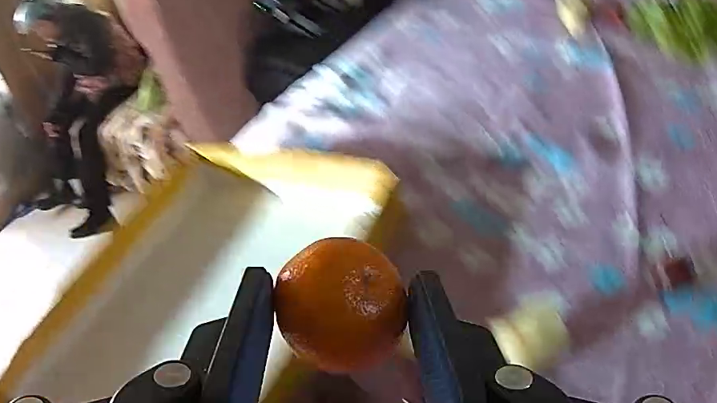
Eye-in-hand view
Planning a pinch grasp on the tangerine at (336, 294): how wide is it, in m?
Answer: roughly 0.030 metres
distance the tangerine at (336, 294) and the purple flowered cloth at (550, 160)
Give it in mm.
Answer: Around 310 millimetres.
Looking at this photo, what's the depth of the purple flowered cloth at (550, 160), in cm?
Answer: The purple flowered cloth at (550, 160) sits about 36.1 centimetres away.
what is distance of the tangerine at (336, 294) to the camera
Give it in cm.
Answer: It's about 10.2 centimetres away.
